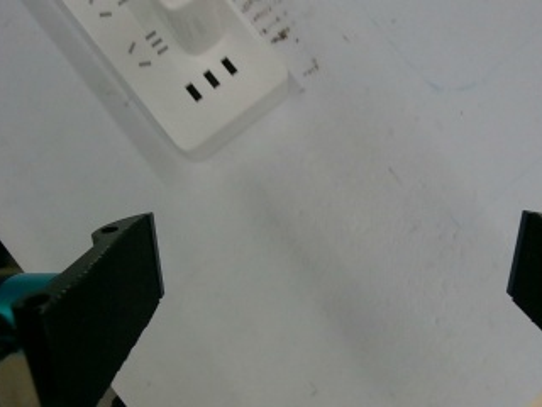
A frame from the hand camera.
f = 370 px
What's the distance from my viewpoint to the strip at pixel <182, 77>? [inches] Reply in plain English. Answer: From where the picture was taken, the strip at pixel <182, 77> is about 9.2 inches away.
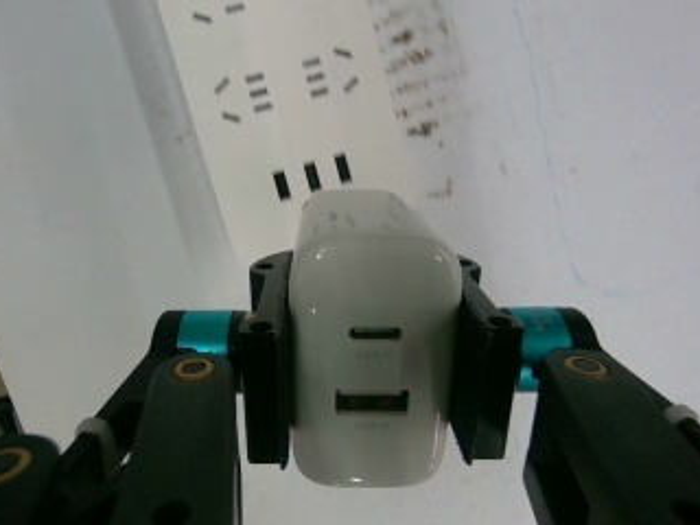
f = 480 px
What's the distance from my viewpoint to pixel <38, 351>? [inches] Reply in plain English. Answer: From where the picture was taken, pixel <38, 351> is about 8.9 inches away.
